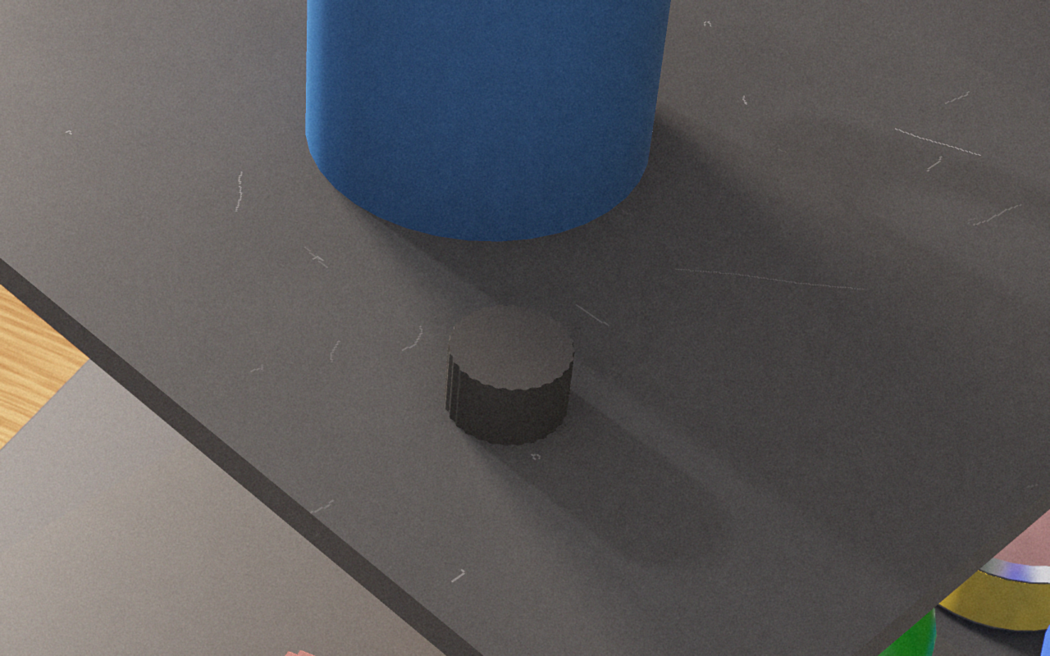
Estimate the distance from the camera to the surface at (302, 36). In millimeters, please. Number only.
483

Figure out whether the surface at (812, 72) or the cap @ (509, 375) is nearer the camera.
cap @ (509, 375)

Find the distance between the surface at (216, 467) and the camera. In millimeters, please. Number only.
615

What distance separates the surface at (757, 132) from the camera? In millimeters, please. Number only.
470

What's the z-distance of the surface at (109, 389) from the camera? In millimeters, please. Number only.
881

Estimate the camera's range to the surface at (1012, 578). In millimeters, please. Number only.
800

